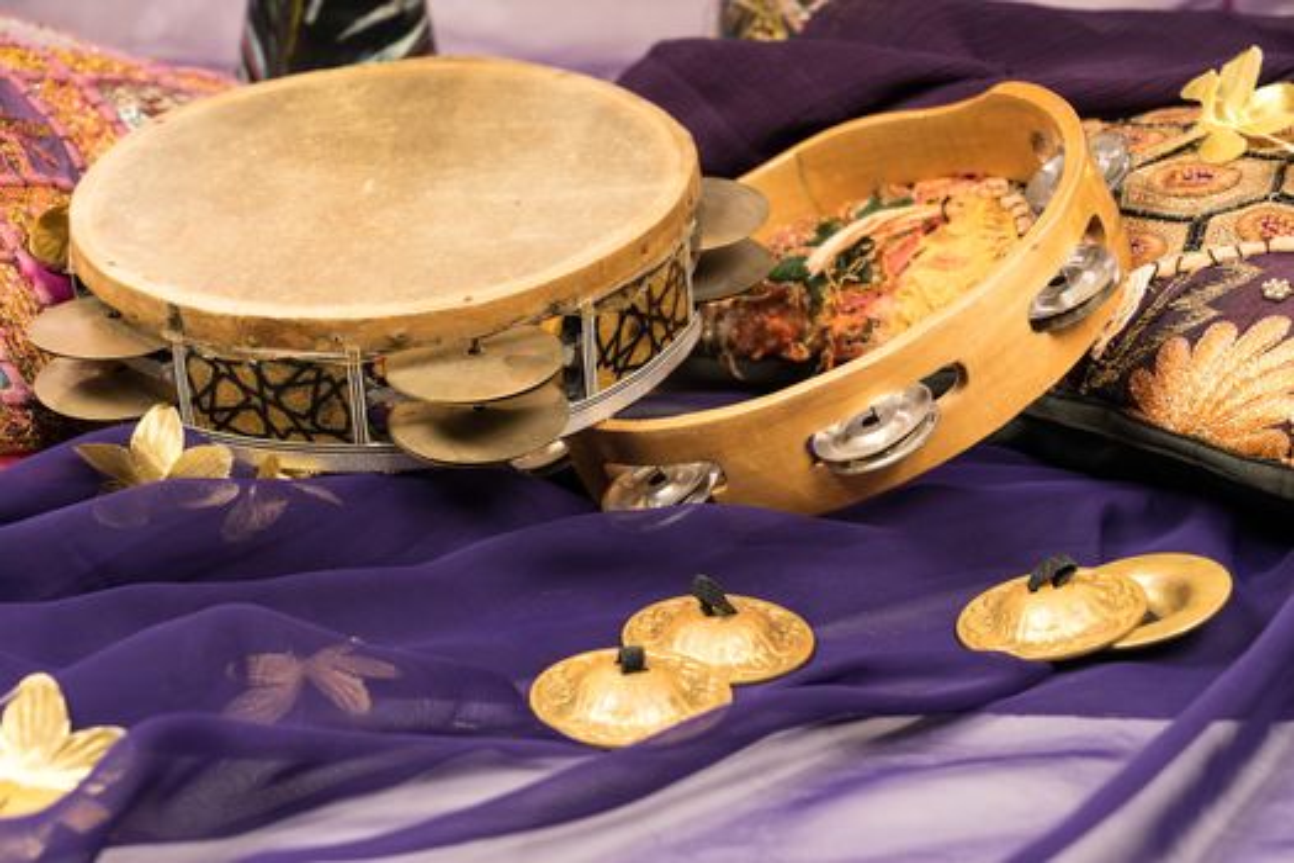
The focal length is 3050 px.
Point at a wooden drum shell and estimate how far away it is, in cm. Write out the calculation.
Location: (918, 351)
Endpoints: (592, 489), (1085, 139)
Size in the image = sqrt((1085 - 592)^2 + (489 - 139)^2) = 605 px
True size ≈ 21.1 cm
Depth = focal length * true size / size in the image = 3050 * 21.1 / 605 = 106.4 cm
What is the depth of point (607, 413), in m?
1.063
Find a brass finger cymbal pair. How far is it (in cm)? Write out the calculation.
Location: (671, 666)
Endpoints: (538, 716), (799, 617)
Size in the image = sqrt((799 - 538)^2 + (716 - 617)^2) = 279 px
True size ≈ 8.9 cm
Depth = focal length * true size / size in the image = 3050 * 8.9 / 279 = 97.3 cm
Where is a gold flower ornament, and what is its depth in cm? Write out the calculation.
Location: (158, 454)
Endpoints: (77, 452), (232, 454)
Size in the image = sqrt((232 - 77)^2 + (454 - 452)^2) = 155 px
True size ≈ 5.3 cm
Depth = focal length * true size / size in the image = 3050 * 5.3 / 155 = 104.3 cm
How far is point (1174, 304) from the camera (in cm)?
109.6
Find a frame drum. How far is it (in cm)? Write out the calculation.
Location: (400, 257)
Endpoints: (75, 267), (691, 247)
Size in the image = sqrt((691 - 75)^2 + (267 - 247)^2) = 616 px
True size ≈ 21.5 cm
Depth = focal length * true size / size in the image = 3050 * 21.5 / 616 = 106.5 cm
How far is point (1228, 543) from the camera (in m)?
1.061
